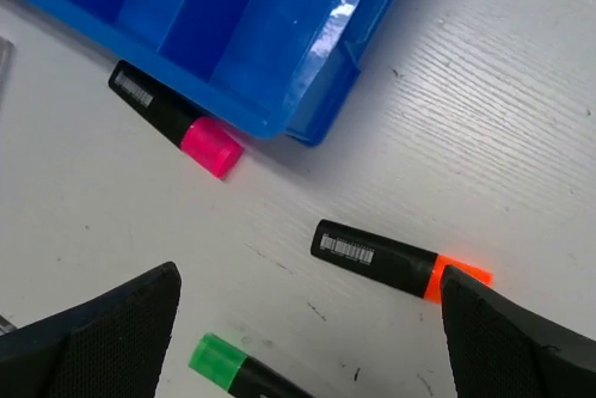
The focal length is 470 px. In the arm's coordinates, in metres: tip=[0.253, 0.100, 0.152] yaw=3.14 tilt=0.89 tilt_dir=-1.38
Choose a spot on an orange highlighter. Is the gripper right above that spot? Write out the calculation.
Orange highlighter: at (412, 269)
Spot straight below the gripper: (370, 246)
Error right in the image ≈ 0.024 m
Error up in the image ≈ -0.012 m
Image right, in the arm's axes = (cos(yaw), sin(yaw)) = (cos(3.14), sin(3.14)) = (-1.000, 0.002)
Image up, in the arm's axes = (-sin(yaw), cos(yaw)) = (-0.002, -1.000)
Move = error right * image right + error up * image up = 0.024 * (-1.000, 0.002) + (-0.012) * (-0.002, -1.000) = (-0.024, 0.012) m
New position = tip + move = (0.253, 0.100) + (-0.024, 0.012) = (0.229, 0.112) m
Distance to move = sqrt((-0.024)^2 + 0.012^2) = 0.027 m
Lined up (within 0.02 m)? 0.027 >= 0.02, so no
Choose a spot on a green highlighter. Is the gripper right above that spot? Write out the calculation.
Green highlighter: at (226, 365)
Spot straight below the gripper: (370, 246)
Error right in the image ≈ -0.092 m
Error up in the image ≈ -0.077 m
Image right, in the arm's axes = (cos(yaw), sin(yaw)) = (cos(3.14), sin(3.14)) = (-1.000, 0.002)
Image up, in the arm's axes = (-sin(yaw), cos(yaw)) = (-0.002, -1.000)
Move = error right * image right + error up * image up = -0.092 * (-1.000, 0.002) + (-0.077) * (-0.002, -1.000) = (0.092, 0.077) m
New position = tip + move = (0.253, 0.100) + (0.092, 0.077) = (0.345, 0.177) m
Distance to move = sqrt(0.092^2 + 0.077^2) = 0.120 m
Lined up (within 0.02 m)? 0.120 >= 0.02, so no
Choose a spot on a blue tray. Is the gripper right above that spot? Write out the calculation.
Blue tray: at (255, 20)
Spot straight below the gripper: (370, 246)
Error right in the image ≈ -0.074 m
Error up in the image ≈ 0.140 m
Image right, in the arm's axes = (cos(yaw), sin(yaw)) = (cos(3.14), sin(3.14)) = (-1.000, 0.002)
Image up, in the arm's axes = (-sin(yaw), cos(yaw)) = (-0.002, -1.000)
Move = error right * image right + error up * image up = -0.074 * (-1.000, 0.002) + 0.140 * (-0.002, -1.000) = (0.074, -0.140) m
New position = tip + move = (0.253, 0.100) + (0.074, -0.140) = (0.327, -0.040) m
Distance to move = sqrt(0.074^2 + (-0.140)^2) = 0.158 m
Lined up (within 0.02 m)? 0.158 >= 0.02, so no
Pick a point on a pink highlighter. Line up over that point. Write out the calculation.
Pink highlighter: at (178, 118)
Spot straight below the gripper: (370, 246)
Error right in the image ≈ -0.123 m
Error up in the image ≈ 0.079 m
Image right, in the arm's axes = (cos(yaw), sin(yaw)) = (cos(3.14), sin(3.14)) = (-1.000, 0.002)
Image up, in the arm's axes = (-sin(yaw), cos(yaw)) = (-0.002, -1.000)
Move = error right * image right + error up * image up = -0.123 * (-1.000, 0.002) + 0.079 * (-0.002, -1.000) = (0.123, -0.079) m
New position = tip + move = (0.253, 0.100) + (0.123, -0.079) = (0.376, 0.021) m
Distance to move = sqrt(0.123^2 + (-0.079)^2) = 0.146 m
Already lined up (within 0.02 m)? 0.146 >= 0.02, so no
